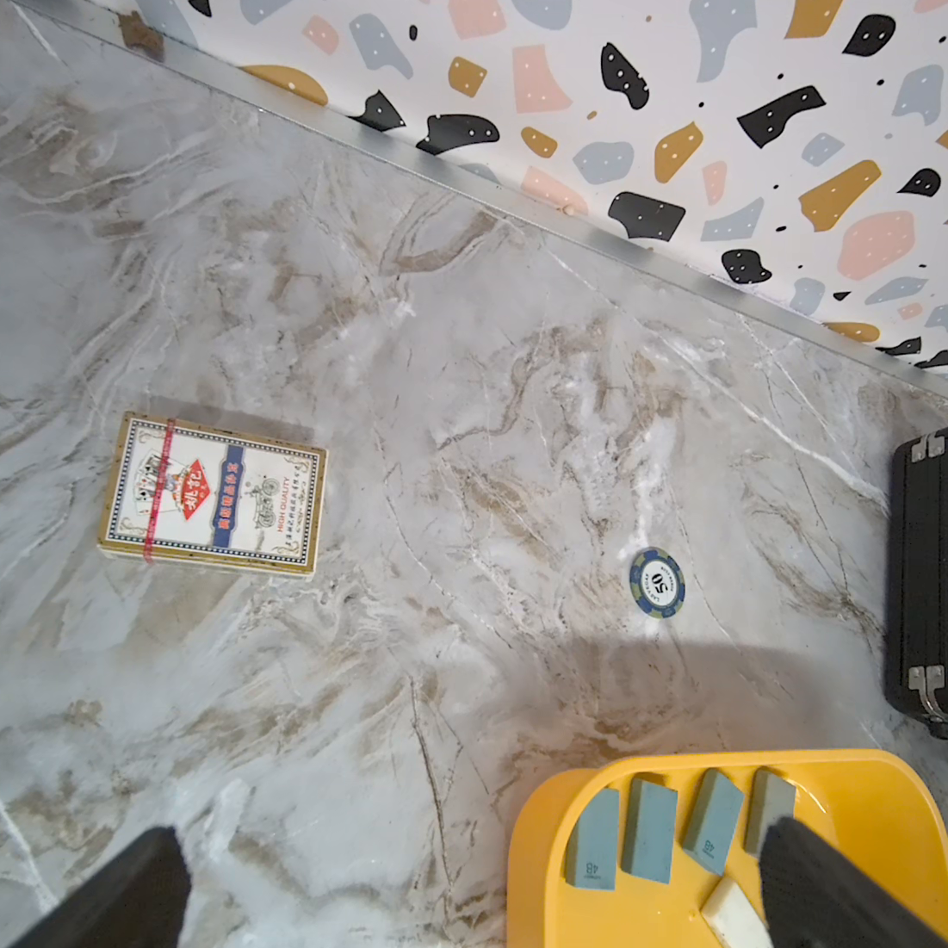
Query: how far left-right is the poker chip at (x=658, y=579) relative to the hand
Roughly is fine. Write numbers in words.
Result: eleven centimetres right
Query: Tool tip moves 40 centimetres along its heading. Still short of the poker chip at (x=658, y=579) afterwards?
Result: no
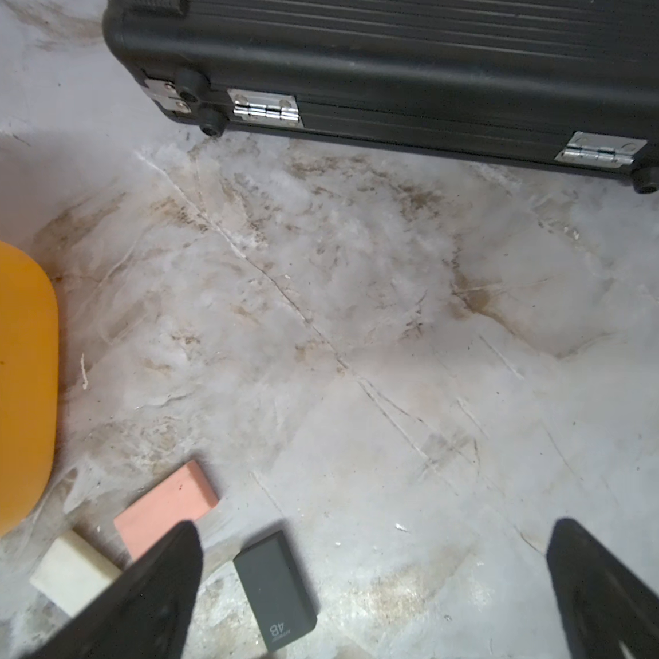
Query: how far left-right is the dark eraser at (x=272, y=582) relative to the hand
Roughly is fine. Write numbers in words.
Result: five centimetres left
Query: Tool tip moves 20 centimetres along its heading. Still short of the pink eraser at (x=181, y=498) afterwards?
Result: no
